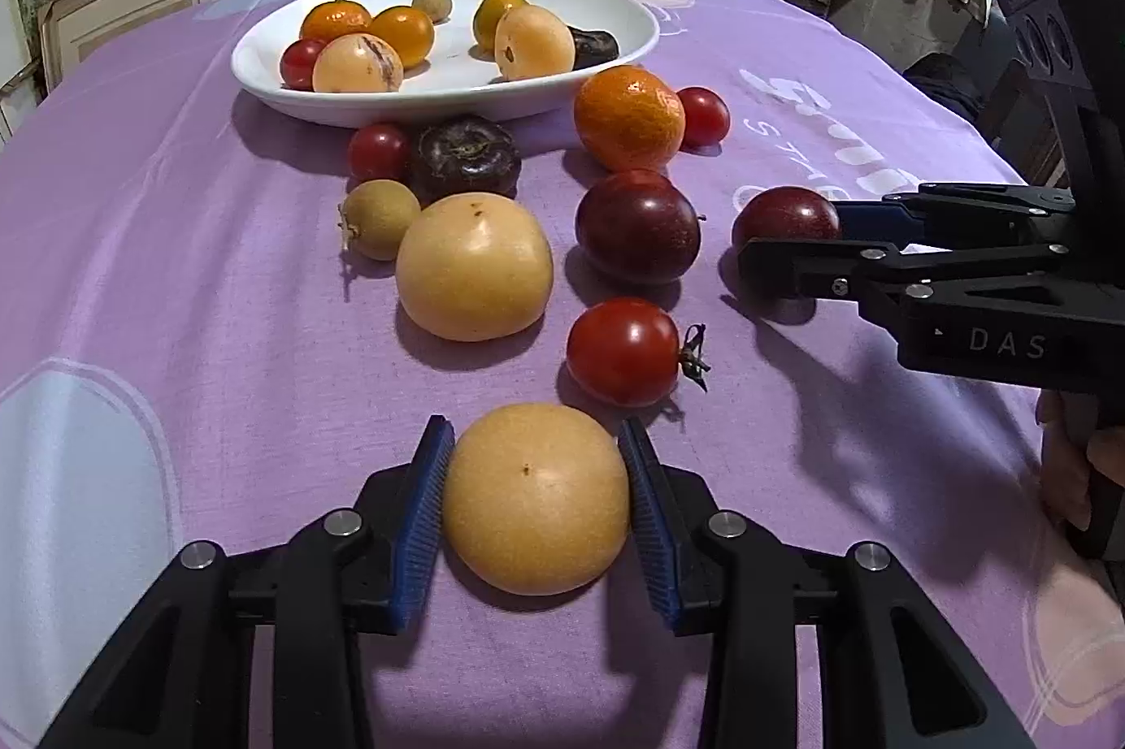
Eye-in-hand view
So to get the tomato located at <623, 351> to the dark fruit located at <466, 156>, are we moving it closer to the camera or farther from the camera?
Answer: farther
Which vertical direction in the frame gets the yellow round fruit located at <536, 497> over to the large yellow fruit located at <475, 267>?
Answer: up
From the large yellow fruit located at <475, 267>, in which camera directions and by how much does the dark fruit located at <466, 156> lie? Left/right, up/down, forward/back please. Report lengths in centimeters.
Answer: left 1.0cm, up 4.6cm, forward 5.2cm
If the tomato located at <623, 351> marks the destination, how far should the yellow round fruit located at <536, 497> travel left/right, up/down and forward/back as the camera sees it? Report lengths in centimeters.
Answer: right 2.2cm, up 2.6cm, forward 3.0cm
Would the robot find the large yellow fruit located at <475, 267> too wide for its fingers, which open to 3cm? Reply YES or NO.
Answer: YES
